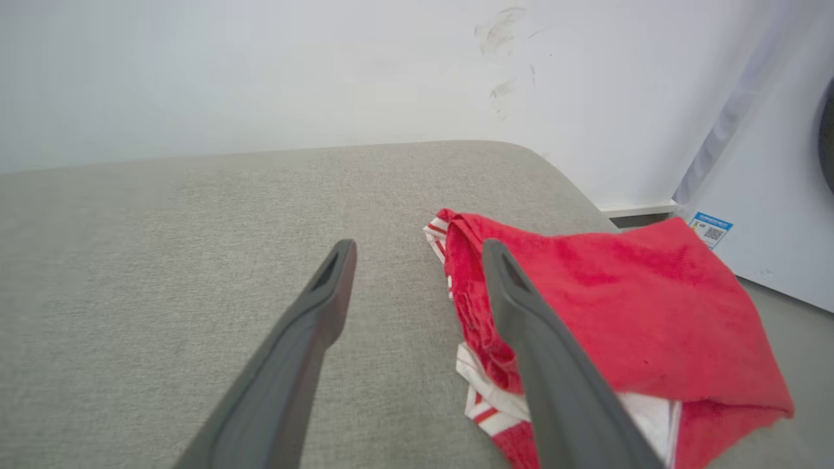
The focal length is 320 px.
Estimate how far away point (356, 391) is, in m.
0.171
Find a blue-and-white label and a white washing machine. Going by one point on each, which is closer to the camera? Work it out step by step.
Blue-and-white label: pixel (711, 228), depth: about 73.6 cm
White washing machine: pixel (754, 196), depth: about 64.9 cm
Comparison: 64.9 < 73.6
Closer: white washing machine
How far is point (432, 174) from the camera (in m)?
0.348
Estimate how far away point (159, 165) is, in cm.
36.8
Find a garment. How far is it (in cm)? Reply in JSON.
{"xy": [653, 305], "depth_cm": 18.6}
